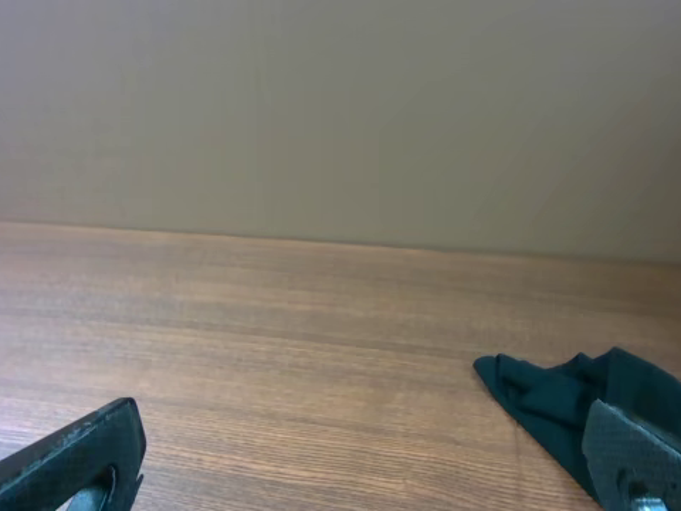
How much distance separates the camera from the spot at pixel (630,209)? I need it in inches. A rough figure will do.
It's roughly 21 in from the lens.
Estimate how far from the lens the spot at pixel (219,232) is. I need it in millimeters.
Close to 676 mm.
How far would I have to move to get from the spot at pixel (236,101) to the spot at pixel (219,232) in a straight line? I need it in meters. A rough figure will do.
Just about 0.19 m.
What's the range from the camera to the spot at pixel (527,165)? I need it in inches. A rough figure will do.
21 in, roughly.
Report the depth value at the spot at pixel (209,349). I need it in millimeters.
About 433 mm from the camera.
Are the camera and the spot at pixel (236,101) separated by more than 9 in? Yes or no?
yes
